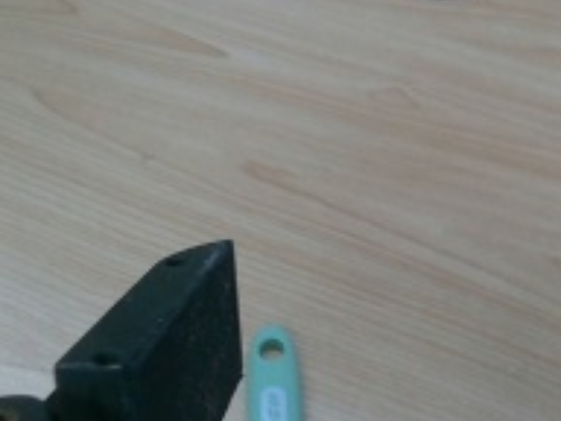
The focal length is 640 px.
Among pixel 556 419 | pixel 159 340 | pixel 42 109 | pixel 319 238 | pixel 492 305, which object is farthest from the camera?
pixel 42 109

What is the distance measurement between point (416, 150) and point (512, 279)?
6.5cm

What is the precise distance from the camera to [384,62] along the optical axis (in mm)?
275

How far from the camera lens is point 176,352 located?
0.263ft

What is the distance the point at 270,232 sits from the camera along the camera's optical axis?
0.223 metres

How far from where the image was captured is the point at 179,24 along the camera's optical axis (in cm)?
29.5

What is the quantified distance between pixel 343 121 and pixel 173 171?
6.7cm

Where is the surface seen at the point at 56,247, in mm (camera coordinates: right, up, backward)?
(-71, -12, -224)

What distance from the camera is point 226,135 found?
25.2cm

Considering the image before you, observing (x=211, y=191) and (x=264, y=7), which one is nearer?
(x=211, y=191)

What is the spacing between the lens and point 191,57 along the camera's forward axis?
282 millimetres

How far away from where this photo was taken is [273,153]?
0.805 feet

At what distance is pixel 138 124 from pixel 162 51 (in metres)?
0.043

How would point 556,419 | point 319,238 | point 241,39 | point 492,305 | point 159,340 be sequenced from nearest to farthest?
point 159,340
point 556,419
point 492,305
point 319,238
point 241,39

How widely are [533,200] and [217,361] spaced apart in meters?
0.169

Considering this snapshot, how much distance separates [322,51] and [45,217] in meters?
0.130

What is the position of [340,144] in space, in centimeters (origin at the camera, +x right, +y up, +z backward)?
(2.4, 2.5, -24.7)

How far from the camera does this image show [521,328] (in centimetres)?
19.4

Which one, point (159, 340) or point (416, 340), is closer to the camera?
point (159, 340)

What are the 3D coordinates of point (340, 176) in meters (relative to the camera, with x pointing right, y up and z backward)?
(0.023, 0.012, -0.236)

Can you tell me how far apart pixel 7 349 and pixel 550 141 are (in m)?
0.204

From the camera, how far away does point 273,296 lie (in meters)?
0.207
